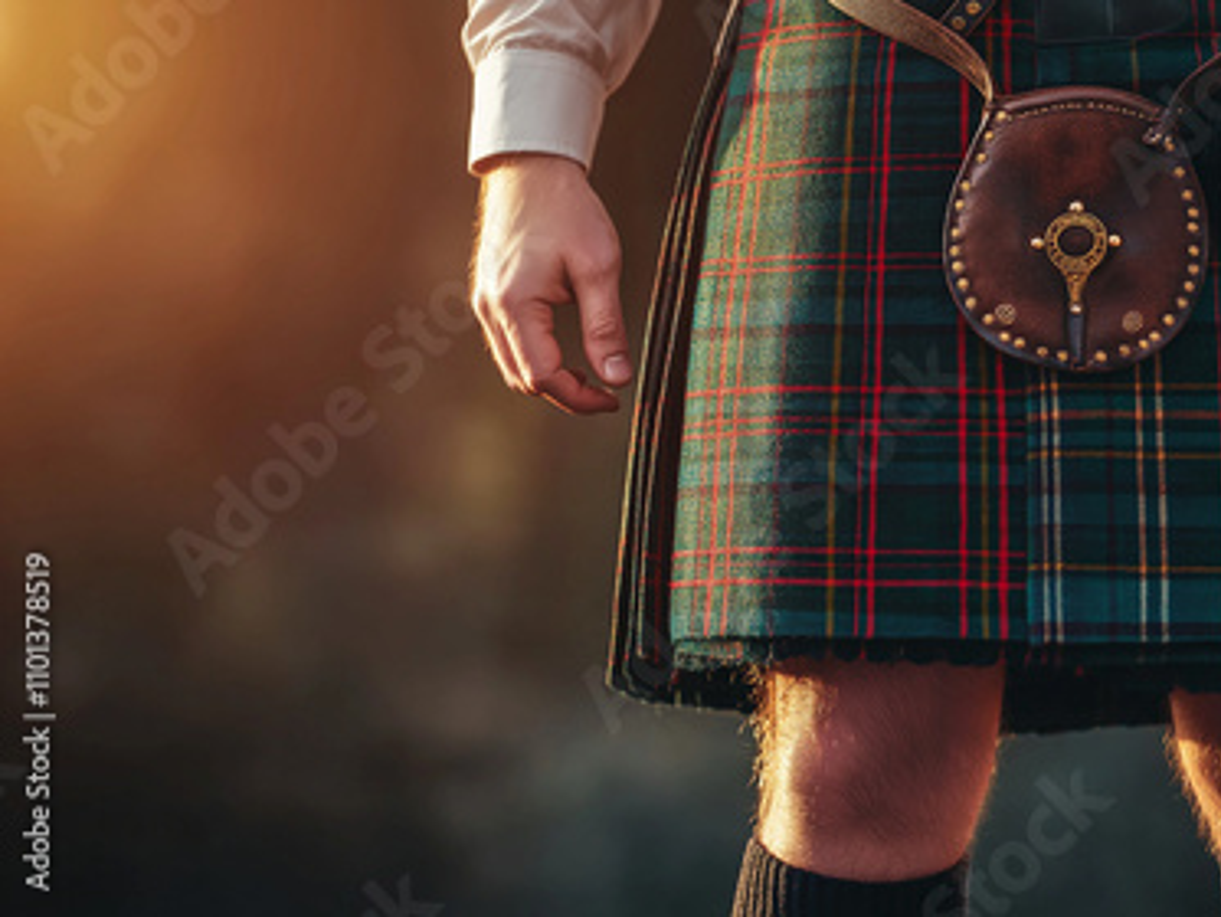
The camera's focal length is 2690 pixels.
Check whether the shirt cuff at x=535, y=106 measures more than 0.042 meters from side to side.
Answer:
Yes.
